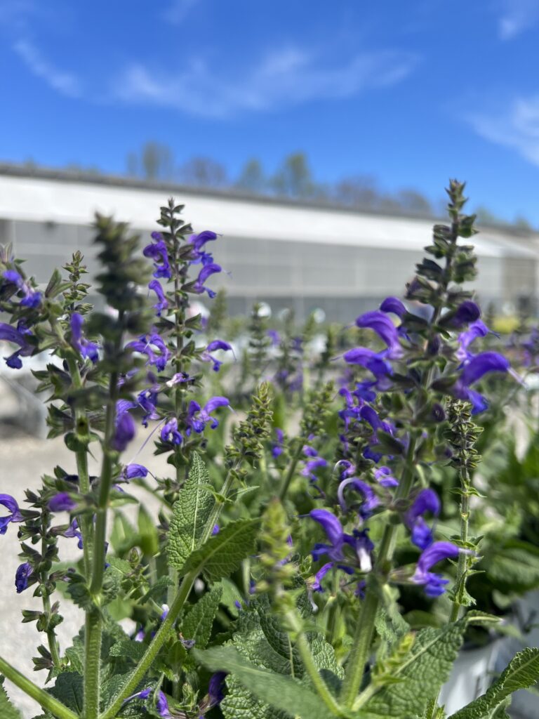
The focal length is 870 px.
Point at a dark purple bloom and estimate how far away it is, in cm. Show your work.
Location: (476, 376)
Endpoints: (464, 399), (495, 352)
Size in pixels = √((495 - 464)² + (399 - 352)²) = 56 px
Real size ≈ 3.1 cm
Depth = focal length × real size / size in pixels = 870 × 3.1 / 56 = 48.2 cm
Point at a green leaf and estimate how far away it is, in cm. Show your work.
Location: (190, 515)
Endpoints: (177, 569), (202, 460)
Size in pixels = √((202 - 177)² + (569 - 460)²) = 112 px
Real size ≈ 7.6 cm
Depth = focal length × real size / size in pixels = 870 × 7.6 / 112 = 59.0 cm
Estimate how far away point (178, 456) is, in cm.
68.0
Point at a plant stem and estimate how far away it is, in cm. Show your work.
Location: (373, 592)
Endpoints: (345, 704), (414, 439)
Size in pixels = √((414 - 345)² + (704 - 439)²) = 274 px
Real size ≈ 15.4 cm
Depth = focal length × real size / size in pixels = 870 × 15.4 / 274 = 48.9 cm
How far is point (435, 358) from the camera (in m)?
0.47
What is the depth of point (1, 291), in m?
0.49
